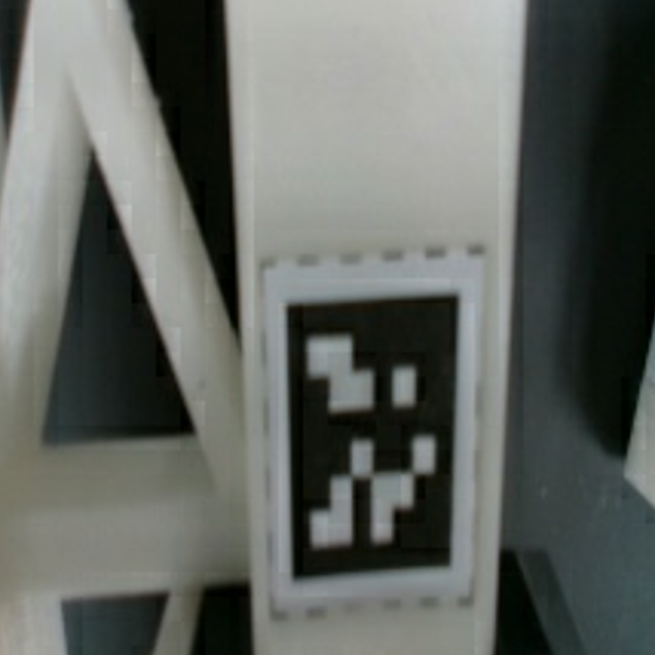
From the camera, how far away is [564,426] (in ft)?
0.46

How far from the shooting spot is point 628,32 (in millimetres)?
126

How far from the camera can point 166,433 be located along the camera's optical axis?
0.429 feet

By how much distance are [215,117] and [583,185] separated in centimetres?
9.8

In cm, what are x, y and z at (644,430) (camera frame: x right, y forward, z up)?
(9.2, 14.1, -1.7)

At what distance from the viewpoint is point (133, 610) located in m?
0.14

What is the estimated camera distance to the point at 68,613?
135mm

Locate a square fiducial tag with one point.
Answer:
[368,430]

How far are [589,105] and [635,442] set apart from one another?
2.32 inches

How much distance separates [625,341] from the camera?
0.457 ft

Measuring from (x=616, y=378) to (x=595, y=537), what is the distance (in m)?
0.03

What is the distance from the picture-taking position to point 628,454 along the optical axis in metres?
0.14

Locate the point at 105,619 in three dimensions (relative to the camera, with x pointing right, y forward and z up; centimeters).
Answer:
(-6.2, 13.6, -4.6)

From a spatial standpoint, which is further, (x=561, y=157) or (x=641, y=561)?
(x=641, y=561)

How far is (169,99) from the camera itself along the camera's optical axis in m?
0.12

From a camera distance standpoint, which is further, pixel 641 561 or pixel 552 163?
pixel 641 561

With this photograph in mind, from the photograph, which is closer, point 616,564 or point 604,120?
point 604,120
